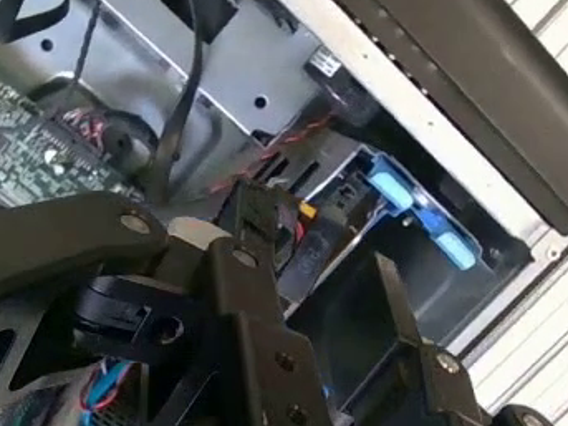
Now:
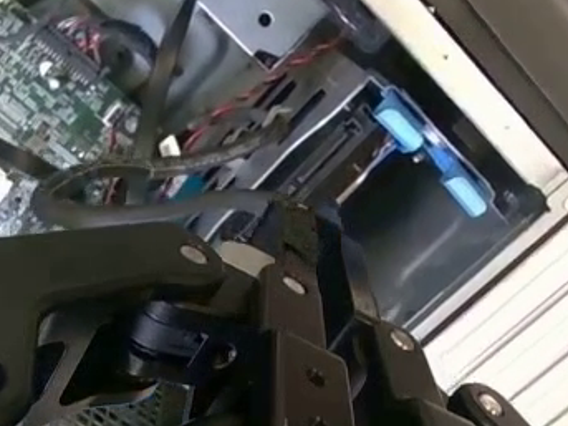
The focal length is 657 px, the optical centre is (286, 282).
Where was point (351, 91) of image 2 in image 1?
[344, 160]
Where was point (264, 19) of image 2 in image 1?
[259, 101]
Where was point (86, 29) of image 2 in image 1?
[91, 118]
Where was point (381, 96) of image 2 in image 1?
[372, 163]
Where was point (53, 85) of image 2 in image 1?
[58, 171]
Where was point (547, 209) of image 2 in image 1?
[531, 260]
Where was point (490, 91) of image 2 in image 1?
[472, 154]
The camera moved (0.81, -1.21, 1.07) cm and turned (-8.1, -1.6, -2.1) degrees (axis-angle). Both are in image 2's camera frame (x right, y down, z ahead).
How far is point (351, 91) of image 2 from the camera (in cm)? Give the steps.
Match in image 1: (344, 160)
Lens distortion: small
Corrected for the turn = (344, 160) rotated by (8.1, 1.6, 2.1) degrees = (371, 63)
Shift in y = 63 - 91 = -28 px
Pixels from centre = 63 - 282 = -219 px
Depth = (focal length * move down - pixels from centre * move ahead) / shift = (657 * (-1.21) - (-219) * 1.07) / (-28) = (-794.97 - (-234.33)) / (-28) = -560.64 / (-28) = 20.0 cm
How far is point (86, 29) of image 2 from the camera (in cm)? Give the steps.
Match in image 1: (91, 118)
Lens distortion: small
Corrected for the turn = (91, 118) rotated by (8.1, 1.6, 2.1) degrees = (110, 10)
Shift in x = 110 - 86 = 24 px
Pixels from centre = 110 - 286 = -176 px
Depth = (focal length * move right - pixels from centre * move ahead) / shift = (657 * 0.81 - (-176) * 1.07) / 24 = (532.17 - (-188.32)) / 24 = 720.49 / 24 = 30.0 cm
